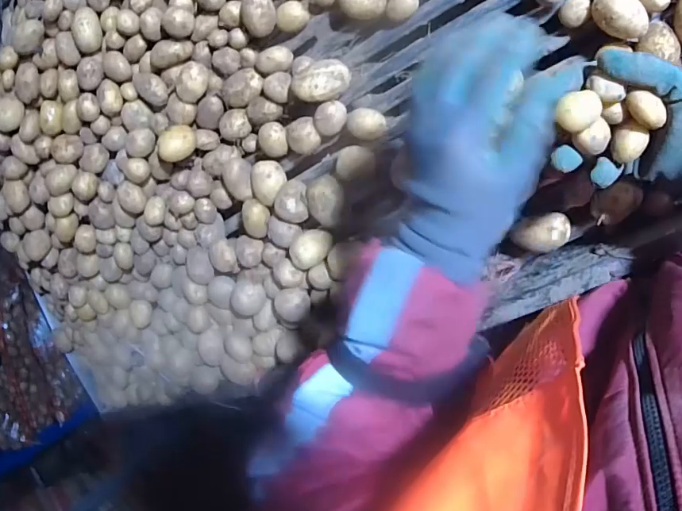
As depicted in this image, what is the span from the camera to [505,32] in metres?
0.274

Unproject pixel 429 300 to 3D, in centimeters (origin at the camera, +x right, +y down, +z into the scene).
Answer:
(5.5, 2.9, 30.7)

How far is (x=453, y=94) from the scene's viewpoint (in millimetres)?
280

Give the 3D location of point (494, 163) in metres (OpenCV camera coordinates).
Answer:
(0.093, -0.055, 0.283)

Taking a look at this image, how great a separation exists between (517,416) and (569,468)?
68 mm

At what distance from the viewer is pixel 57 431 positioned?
1801 millimetres

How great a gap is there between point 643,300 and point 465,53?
247mm

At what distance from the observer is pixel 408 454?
323mm

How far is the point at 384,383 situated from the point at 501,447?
0.121m

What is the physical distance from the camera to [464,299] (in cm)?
31.4

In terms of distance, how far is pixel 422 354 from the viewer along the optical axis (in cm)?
31.7

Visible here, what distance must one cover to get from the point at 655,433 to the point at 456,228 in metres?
0.179

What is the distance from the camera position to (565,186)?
451 millimetres

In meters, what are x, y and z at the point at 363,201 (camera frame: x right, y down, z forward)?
(0.026, -0.062, 0.560)

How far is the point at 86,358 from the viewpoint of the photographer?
3.160 feet

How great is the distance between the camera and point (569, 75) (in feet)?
0.963
